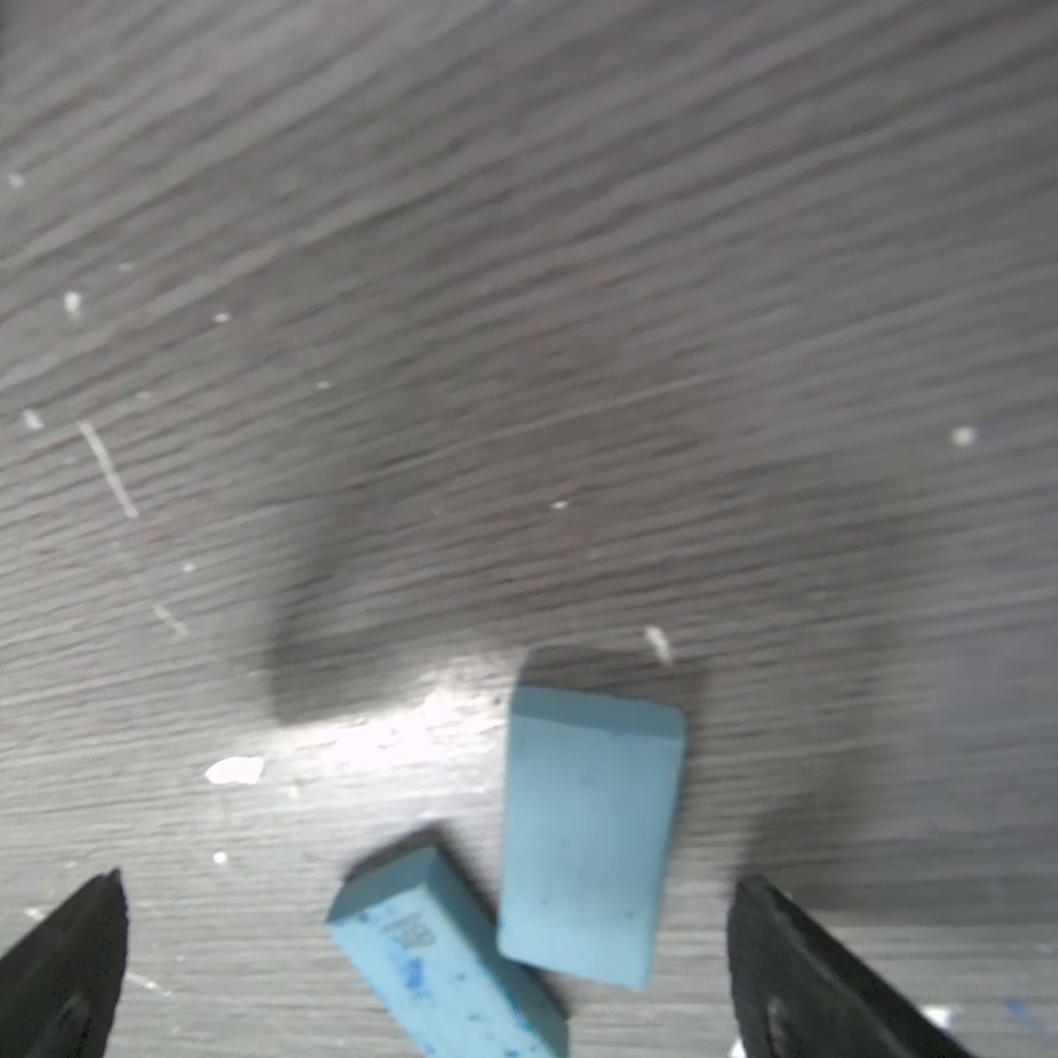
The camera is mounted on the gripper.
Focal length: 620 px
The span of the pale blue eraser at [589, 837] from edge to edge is 0.025 metres.
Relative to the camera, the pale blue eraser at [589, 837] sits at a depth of 0.094 metres.
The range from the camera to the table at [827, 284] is 0.071 metres.
